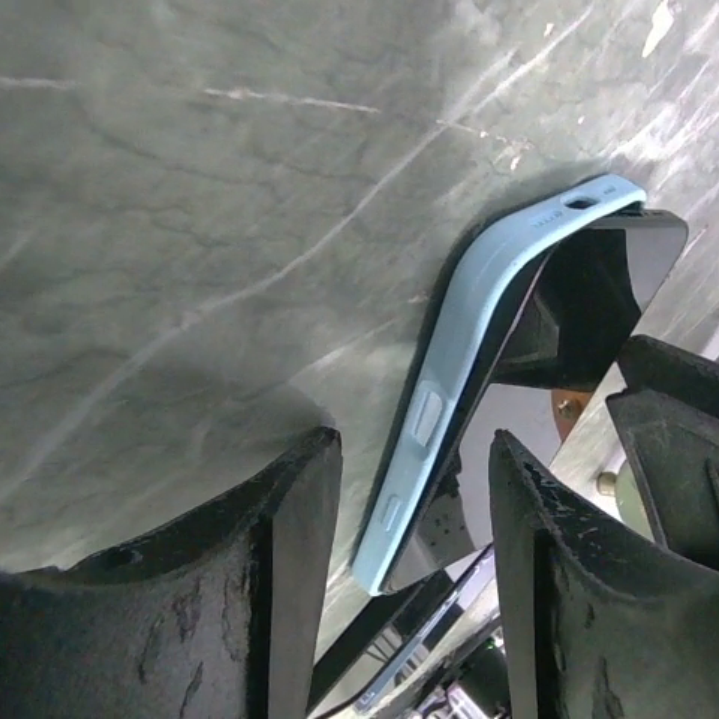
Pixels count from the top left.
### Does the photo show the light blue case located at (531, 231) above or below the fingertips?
above

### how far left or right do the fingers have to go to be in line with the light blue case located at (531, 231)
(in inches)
1.0 inches right

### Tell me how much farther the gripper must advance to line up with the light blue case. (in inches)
1.2 inches

